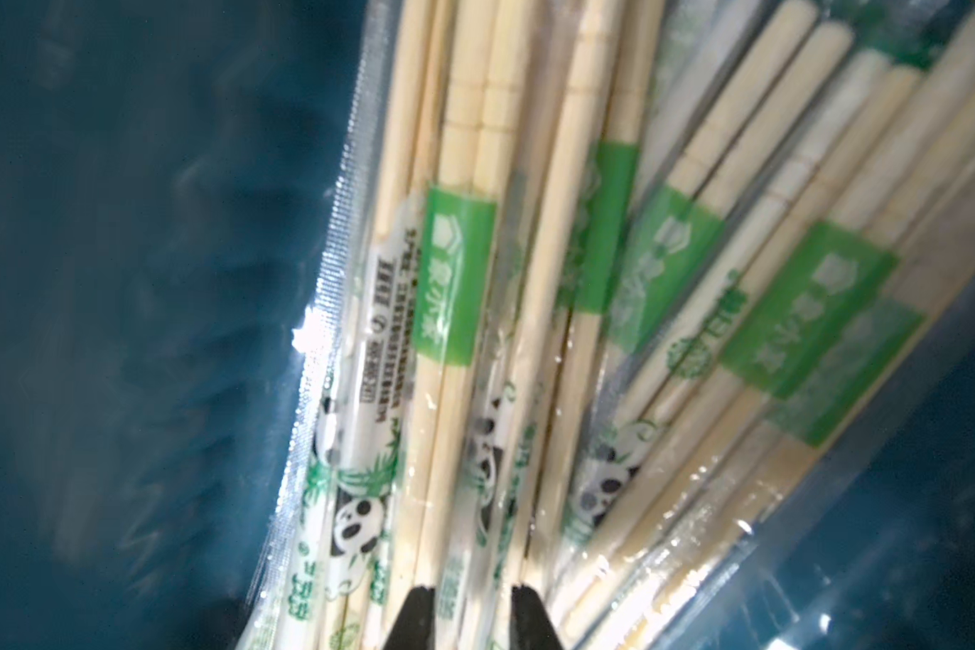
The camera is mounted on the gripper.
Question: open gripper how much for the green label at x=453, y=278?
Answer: Something like 1.1 centimeters.

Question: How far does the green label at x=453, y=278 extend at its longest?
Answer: It's about 2.6 centimeters long.

